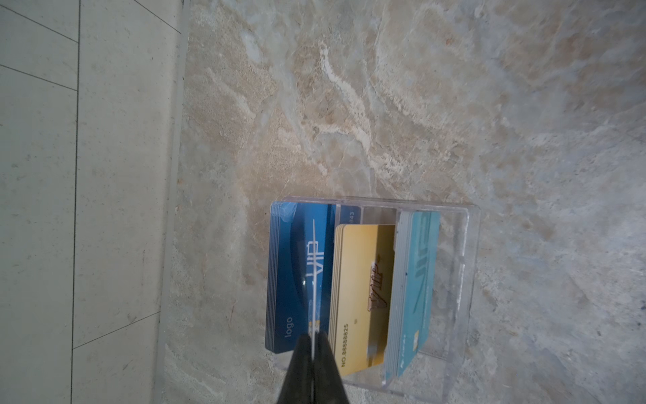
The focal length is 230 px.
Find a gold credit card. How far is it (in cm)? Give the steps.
Location: (362, 278)
Opposite edges: (357, 371), (365, 224)
Span in pixels = sqrt((365 - 357)^2 + (371 - 224)^2) = 147 px
Actual span: about 8.3 cm
Distance = focal length * actual span / span in pixels = 230 * 8.3 / 147 = 13.0 cm
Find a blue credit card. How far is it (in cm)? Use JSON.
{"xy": [425, 225], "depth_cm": 13.1}
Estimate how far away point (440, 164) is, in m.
0.161
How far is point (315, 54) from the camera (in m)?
0.191
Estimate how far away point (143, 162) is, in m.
0.263
